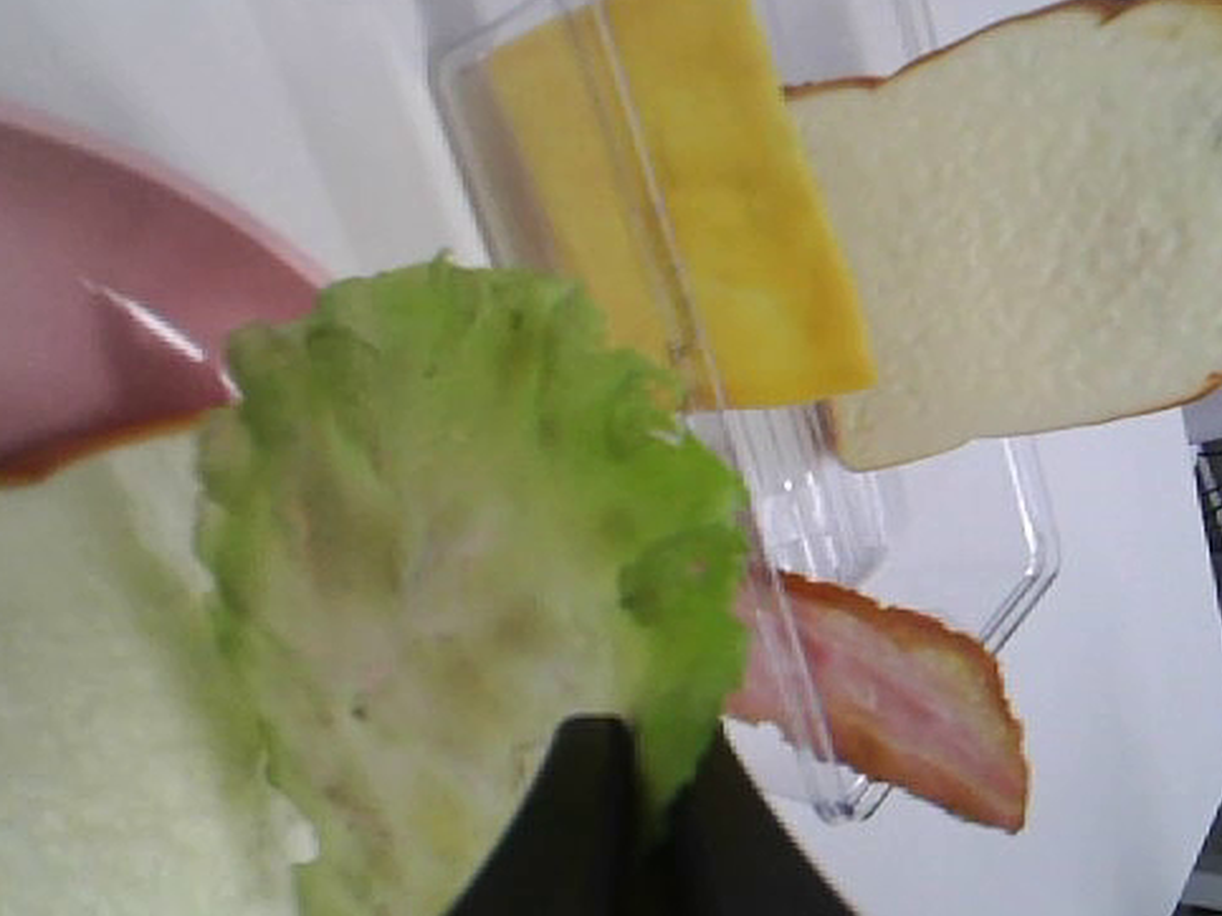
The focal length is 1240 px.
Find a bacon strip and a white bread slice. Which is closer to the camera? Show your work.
Bacon strip: pixel (919, 709), depth ≈ 23.7 cm
White bread slice: pixel (1086, 203), depth ≈ 30.2 cm
Depths: 23.7 < 30.2
Closer to the camera: bacon strip
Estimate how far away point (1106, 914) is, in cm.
51.0
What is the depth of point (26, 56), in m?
0.20
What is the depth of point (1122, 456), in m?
0.56
